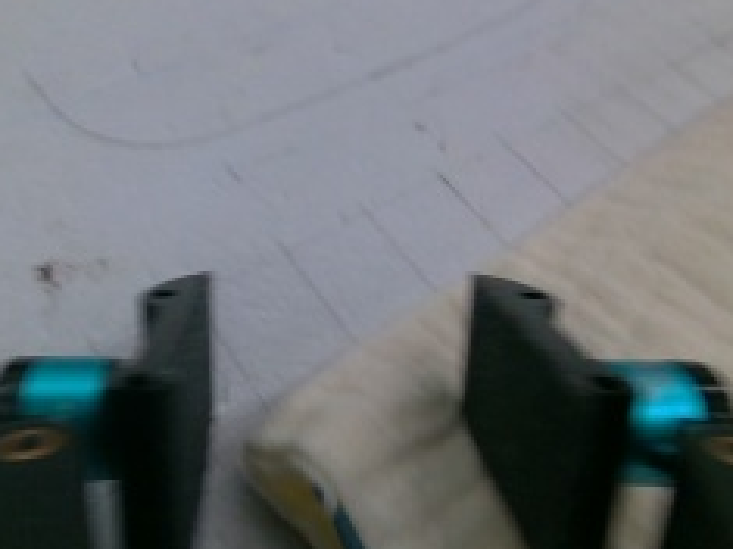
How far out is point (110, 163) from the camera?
0.439 ft

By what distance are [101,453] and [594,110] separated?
141mm

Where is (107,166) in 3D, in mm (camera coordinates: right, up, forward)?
(-53, 22, 133)

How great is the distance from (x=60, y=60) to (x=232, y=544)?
0.114 m

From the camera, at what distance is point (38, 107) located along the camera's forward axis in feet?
0.456

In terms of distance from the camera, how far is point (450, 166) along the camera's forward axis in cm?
15.1

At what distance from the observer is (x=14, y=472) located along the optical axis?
59 mm

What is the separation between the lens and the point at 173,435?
71 millimetres

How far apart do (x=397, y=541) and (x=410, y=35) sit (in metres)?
0.130

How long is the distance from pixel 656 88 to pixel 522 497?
131 mm

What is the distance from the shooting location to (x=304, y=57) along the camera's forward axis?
16.3 centimetres

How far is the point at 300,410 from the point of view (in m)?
0.095

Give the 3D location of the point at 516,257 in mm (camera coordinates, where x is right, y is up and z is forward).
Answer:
(29, 3, 140)

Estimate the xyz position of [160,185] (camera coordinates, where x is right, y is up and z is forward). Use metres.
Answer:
(-0.042, 0.018, 0.133)

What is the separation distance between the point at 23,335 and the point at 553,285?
98 millimetres

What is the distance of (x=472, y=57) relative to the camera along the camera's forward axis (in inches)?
6.84

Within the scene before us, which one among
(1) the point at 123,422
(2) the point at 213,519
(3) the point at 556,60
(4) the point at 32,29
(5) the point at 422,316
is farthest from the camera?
(3) the point at 556,60

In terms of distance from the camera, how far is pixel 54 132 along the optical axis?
0.136m

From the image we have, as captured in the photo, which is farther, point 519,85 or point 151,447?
point 519,85

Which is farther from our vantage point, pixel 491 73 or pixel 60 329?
pixel 491 73

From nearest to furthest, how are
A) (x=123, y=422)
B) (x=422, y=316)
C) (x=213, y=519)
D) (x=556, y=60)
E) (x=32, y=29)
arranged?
1. (x=123, y=422)
2. (x=213, y=519)
3. (x=422, y=316)
4. (x=32, y=29)
5. (x=556, y=60)

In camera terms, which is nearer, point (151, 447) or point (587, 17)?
point (151, 447)
